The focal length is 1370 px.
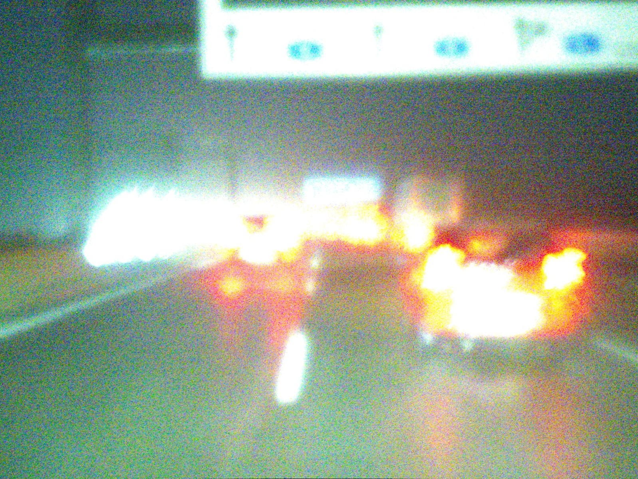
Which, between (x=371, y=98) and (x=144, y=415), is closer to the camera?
(x=144, y=415)

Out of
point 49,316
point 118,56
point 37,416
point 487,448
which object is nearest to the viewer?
point 487,448

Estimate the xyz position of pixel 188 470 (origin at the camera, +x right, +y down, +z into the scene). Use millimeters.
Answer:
(-772, 1362, 8102)

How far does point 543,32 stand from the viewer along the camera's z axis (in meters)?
36.3

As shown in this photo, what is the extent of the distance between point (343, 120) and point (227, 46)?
3.69m

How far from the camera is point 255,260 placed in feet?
114

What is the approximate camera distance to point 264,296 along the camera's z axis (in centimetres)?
3667

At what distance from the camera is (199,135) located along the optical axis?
120 ft

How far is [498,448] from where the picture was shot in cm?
910

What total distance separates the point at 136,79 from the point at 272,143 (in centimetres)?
398

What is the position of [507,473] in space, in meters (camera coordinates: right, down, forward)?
(1.13, 1.39, 8.21)

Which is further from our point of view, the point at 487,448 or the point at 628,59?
the point at 628,59

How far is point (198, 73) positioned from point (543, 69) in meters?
9.18

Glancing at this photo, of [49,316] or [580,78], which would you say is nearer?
[49,316]

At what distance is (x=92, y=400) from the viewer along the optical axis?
11042mm

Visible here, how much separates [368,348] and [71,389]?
2532 centimetres

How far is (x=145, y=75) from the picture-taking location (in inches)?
1432

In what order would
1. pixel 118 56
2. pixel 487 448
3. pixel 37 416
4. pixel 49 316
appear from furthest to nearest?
pixel 118 56 > pixel 49 316 > pixel 37 416 > pixel 487 448

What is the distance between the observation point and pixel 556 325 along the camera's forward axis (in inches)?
503

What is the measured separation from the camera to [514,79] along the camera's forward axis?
36.4m

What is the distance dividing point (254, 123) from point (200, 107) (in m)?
1.52

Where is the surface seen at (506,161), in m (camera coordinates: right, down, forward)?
(5.01, -2.08, 36.55)

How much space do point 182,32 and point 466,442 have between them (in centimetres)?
2828
